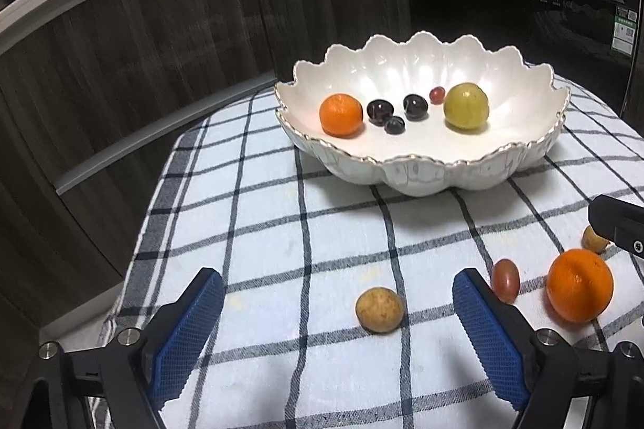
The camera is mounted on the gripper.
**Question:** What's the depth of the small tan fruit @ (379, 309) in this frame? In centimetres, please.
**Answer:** About 16.4 centimetres.

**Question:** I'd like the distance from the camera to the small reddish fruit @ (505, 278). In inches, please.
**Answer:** About 6.6 inches.

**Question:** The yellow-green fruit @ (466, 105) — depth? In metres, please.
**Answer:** About 0.288 metres.

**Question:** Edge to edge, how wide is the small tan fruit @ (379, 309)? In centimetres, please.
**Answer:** About 2.8 centimetres.

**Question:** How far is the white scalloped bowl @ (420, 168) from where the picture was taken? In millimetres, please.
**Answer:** About 190 millimetres.

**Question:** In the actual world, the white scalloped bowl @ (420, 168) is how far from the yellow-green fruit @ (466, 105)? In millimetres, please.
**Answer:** About 139 millimetres.

